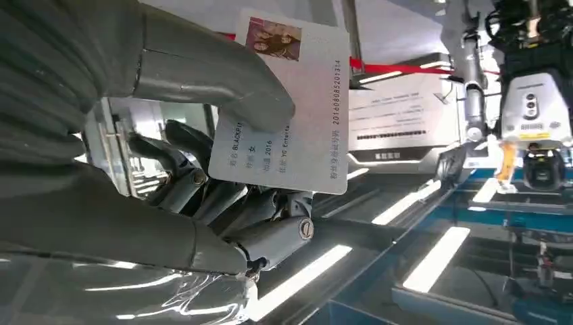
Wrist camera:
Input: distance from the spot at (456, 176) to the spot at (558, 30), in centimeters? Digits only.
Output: 322.0
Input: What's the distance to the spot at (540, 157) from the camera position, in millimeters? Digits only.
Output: 1570
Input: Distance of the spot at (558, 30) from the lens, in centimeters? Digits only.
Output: 137.4
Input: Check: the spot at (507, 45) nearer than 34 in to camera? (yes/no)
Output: no
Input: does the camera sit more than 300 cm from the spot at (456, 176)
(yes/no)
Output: yes
